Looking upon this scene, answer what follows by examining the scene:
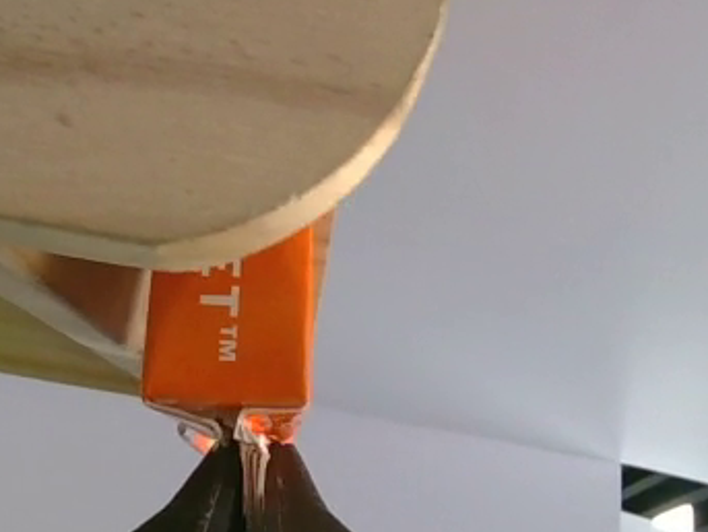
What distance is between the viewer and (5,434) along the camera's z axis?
1.00 meters

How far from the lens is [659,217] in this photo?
0.64 metres

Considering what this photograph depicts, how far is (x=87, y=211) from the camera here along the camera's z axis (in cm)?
8.9

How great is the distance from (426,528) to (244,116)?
99.2 centimetres

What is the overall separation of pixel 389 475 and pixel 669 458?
35.2cm

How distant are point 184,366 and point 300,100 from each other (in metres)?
0.05

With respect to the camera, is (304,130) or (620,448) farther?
(620,448)

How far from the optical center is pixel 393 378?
97.4 centimetres

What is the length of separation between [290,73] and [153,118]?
0.02 meters

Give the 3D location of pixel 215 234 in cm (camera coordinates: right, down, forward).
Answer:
(-1.6, -0.3, 9.0)

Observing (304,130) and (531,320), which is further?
(531,320)

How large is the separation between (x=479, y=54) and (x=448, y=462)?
0.65 metres

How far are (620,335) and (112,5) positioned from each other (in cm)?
75.8

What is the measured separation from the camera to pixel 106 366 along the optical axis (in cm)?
46.1

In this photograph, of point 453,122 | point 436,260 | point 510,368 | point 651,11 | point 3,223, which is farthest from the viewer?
point 510,368

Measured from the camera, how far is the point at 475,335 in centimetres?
84.9

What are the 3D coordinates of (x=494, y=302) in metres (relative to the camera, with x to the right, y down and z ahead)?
(0.133, 0.036, 0.786)

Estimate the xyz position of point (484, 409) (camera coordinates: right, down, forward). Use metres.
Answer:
(0.159, 0.178, 0.998)

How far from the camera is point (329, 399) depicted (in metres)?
1.06

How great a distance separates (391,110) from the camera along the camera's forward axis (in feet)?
0.31

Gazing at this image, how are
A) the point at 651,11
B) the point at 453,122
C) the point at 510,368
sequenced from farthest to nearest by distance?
the point at 510,368 → the point at 453,122 → the point at 651,11

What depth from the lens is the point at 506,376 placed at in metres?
0.92

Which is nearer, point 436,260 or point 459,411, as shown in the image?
point 436,260
